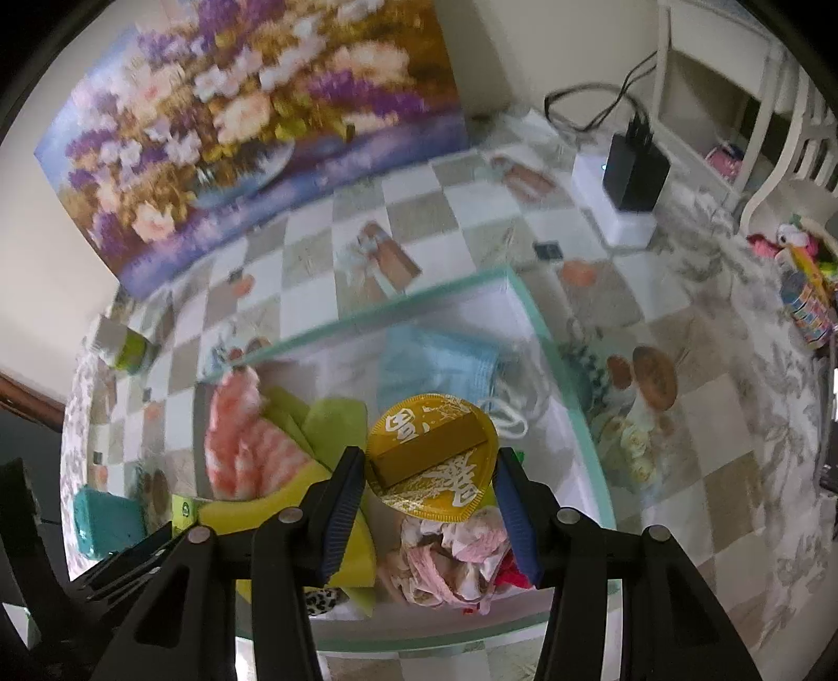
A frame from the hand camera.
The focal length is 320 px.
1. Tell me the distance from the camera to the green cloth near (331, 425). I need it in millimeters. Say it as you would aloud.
Two hundred thirty-three millimetres
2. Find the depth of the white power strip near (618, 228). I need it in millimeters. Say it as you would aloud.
Two hundred twenty-nine millimetres
